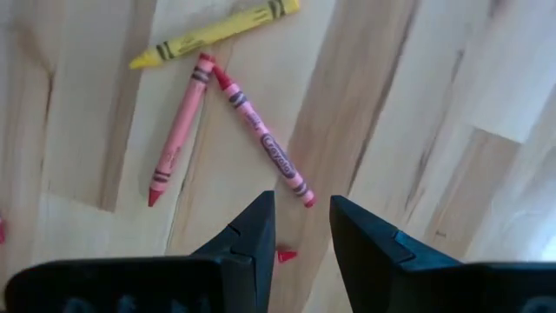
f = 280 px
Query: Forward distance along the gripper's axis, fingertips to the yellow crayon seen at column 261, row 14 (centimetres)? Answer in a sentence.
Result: Along where the gripper points, the separation between its tips and the yellow crayon seen at column 261, row 14 is 6.3 cm.
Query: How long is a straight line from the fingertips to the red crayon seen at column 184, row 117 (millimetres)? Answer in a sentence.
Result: The red crayon seen at column 184, row 117 sits 88 mm from the gripper's fingertips.
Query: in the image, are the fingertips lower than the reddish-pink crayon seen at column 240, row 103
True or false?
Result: True.
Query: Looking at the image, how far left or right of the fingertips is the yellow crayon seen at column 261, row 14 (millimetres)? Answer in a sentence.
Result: The side-to-side move that centers the gripper on the yellow crayon seen at column 261, row 14 is 21 mm to the left.
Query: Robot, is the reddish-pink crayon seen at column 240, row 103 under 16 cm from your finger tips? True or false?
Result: true
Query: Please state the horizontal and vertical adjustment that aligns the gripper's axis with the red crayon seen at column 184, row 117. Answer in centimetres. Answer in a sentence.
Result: In the tool frame, pointing the fingers straight at the red crayon seen at column 184, row 117 calls for a shift of 6.4 cm to the left and 2.2 cm up.
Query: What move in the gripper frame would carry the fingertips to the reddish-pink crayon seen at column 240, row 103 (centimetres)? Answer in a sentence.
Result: The fingertips will meet the reddish-pink crayon seen at column 240, row 103 after a gripper-frame move of 3.4 cm to the left, 2.9 cm up and 5.8 cm forward.
